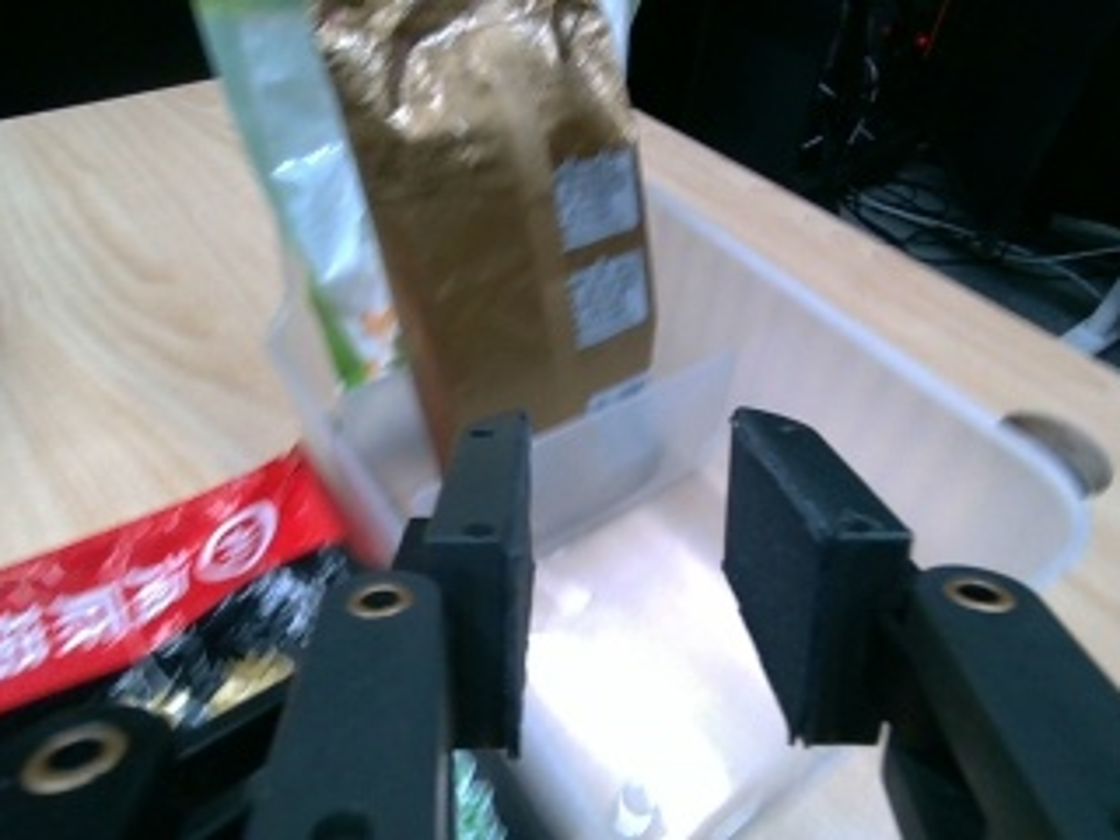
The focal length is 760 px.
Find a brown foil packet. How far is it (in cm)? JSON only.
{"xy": [477, 78], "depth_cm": 21.0}
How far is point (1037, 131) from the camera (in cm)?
143.1
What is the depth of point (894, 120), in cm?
183.0
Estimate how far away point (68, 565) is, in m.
0.226
